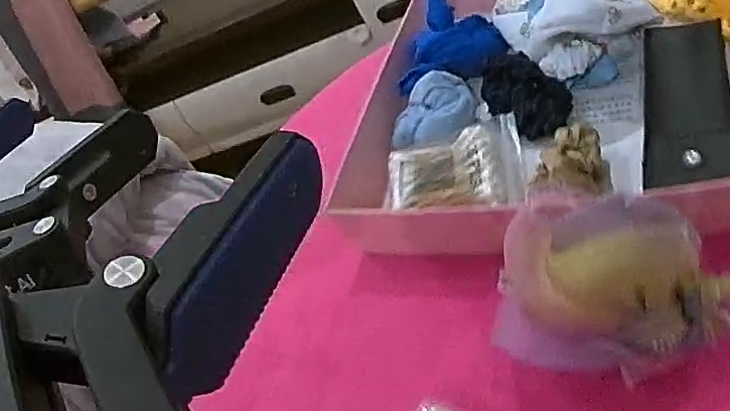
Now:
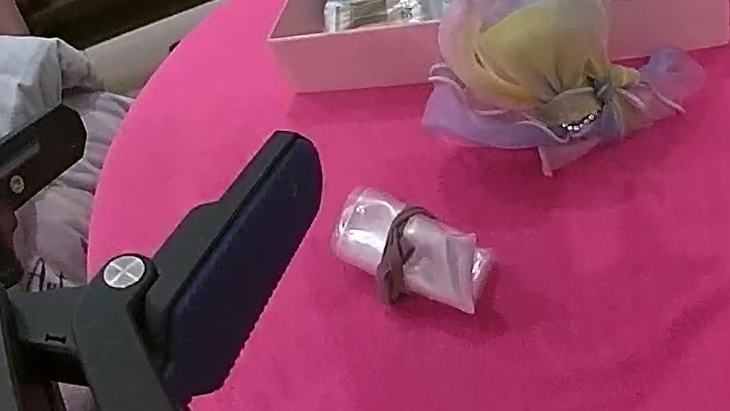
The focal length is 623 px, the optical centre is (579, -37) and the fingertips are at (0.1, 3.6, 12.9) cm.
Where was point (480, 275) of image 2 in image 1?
out of view
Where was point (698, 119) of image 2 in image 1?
out of view
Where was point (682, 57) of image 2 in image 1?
out of view
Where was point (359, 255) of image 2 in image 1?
out of view
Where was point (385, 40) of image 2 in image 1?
[450, 223]
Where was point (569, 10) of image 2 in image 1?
[648, 245]
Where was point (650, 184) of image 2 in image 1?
out of view
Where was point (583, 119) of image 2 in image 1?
[670, 339]
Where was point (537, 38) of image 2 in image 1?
[613, 270]
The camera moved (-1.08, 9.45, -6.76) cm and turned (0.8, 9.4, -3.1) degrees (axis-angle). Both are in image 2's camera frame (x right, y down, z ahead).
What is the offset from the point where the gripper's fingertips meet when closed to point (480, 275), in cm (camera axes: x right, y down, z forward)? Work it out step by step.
Match in image 1: out of view, so can't triangulate
Depth ≈ 25.7 cm
Right of the camera ≈ -4.5 cm
Down from the camera ≈ 14.3 cm
Offset = (right, down, depth) - fingertips = (-4.5, 14.3, 25.7) - (0.1, 3.6, 12.9) = (-4.6, 10.7, 12.8) cm
Would the fingertips close on that exact spot? no
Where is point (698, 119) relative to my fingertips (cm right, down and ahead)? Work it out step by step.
Match in image 1: out of view, so can't triangulate
Depth ≈ 33.6 cm
Right of the camera ≈ 6.7 cm
Down from the camera ≈ 8.7 cm
Offset = (right, down, depth) - fingertips = (6.7, 8.7, 33.6) - (0.1, 3.6, 12.9) = (6.6, 5.1, 20.7) cm
Would the fingertips close on that exact spot? no
